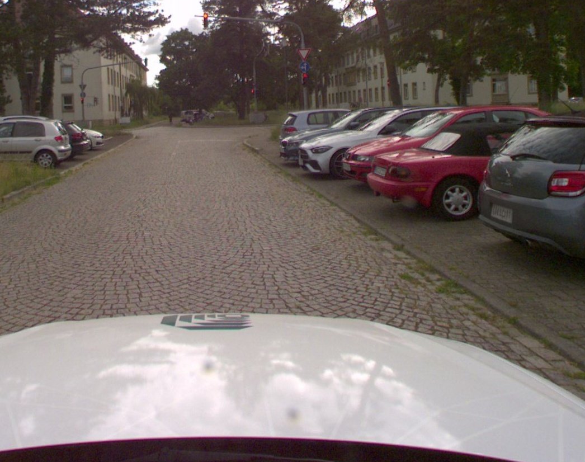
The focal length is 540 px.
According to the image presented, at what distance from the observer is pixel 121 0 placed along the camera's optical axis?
113ft

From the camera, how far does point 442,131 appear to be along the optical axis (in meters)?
8.65

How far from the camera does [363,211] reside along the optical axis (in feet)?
27.8

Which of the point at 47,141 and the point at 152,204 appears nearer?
the point at 152,204

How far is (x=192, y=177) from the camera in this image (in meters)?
12.3

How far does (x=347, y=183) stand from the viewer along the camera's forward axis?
11323 mm

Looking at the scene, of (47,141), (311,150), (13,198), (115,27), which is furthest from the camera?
(115,27)

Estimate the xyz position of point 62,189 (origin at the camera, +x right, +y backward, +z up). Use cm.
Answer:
(-495, -1118, 80)

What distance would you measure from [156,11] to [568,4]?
23.5 m

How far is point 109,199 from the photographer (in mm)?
9318

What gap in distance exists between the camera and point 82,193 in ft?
33.1

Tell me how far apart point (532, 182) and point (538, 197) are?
0.46 ft

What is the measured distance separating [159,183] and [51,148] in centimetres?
582

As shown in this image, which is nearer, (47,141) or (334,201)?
(334,201)

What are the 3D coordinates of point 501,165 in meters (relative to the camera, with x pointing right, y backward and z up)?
(2.04, -5.83, 0.68)

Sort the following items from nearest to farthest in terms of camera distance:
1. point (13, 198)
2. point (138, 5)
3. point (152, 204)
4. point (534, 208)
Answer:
point (534, 208) → point (152, 204) → point (13, 198) → point (138, 5)

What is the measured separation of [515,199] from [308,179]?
268 inches

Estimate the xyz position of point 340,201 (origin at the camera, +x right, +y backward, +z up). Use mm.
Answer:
(743, -9236, 488)

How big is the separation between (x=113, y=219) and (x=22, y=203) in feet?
10.8

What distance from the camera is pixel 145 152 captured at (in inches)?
800

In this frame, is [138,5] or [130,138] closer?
[130,138]

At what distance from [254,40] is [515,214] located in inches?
1985

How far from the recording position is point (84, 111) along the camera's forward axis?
5198 cm
